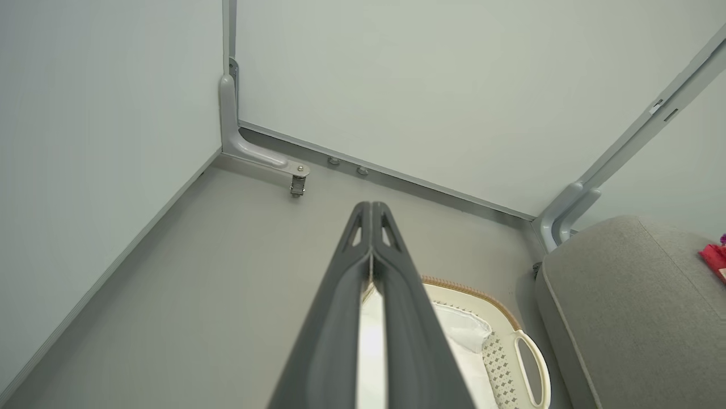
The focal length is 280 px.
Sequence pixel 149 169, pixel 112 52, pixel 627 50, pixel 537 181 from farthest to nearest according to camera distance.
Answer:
1. pixel 537 181
2. pixel 627 50
3. pixel 149 169
4. pixel 112 52

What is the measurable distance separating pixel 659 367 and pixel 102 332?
87.0 cm

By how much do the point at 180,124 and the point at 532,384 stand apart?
29.07 inches

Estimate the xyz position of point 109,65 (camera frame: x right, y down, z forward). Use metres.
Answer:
(-0.297, -0.173, 0.298)

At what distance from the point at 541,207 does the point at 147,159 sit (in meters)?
1.005

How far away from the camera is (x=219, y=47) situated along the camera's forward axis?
519 millimetres

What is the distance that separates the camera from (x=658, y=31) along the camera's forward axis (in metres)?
0.527

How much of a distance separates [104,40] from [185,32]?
157 millimetres

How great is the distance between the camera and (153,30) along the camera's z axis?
0.346m

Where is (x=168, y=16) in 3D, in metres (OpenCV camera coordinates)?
(-0.276, -0.277, 0.364)

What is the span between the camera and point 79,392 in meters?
0.352

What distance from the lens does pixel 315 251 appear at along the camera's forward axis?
0.647 meters

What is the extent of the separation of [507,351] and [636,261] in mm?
289

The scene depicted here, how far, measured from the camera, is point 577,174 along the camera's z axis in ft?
2.522

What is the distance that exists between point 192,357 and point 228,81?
1.717ft

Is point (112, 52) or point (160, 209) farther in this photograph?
point (160, 209)

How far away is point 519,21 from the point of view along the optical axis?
0.551m

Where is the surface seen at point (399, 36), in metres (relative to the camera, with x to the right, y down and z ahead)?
(0.075, -0.389, 0.593)

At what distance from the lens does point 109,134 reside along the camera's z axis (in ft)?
1.082

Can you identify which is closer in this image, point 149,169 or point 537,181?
point 149,169

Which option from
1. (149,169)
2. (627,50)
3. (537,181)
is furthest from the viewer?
(537,181)

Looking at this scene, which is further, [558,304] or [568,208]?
[568,208]

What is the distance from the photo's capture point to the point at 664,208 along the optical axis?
0.808 meters
